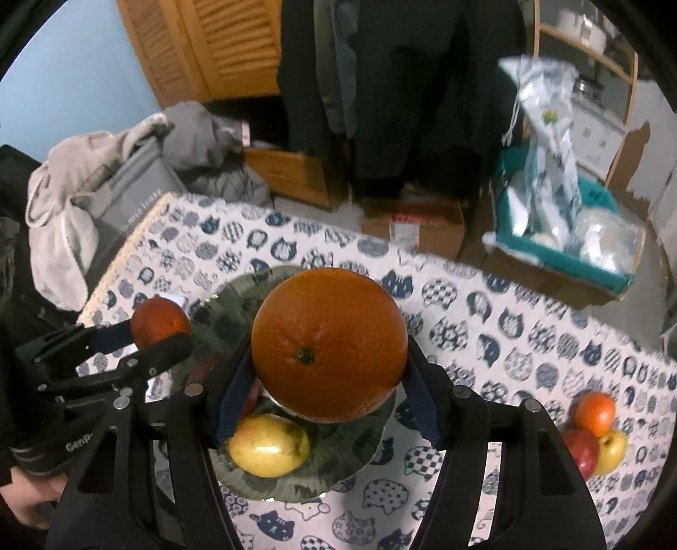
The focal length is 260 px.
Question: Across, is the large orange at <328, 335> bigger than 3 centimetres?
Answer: Yep

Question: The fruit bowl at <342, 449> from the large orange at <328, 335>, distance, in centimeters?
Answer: About 19.5 centimetres

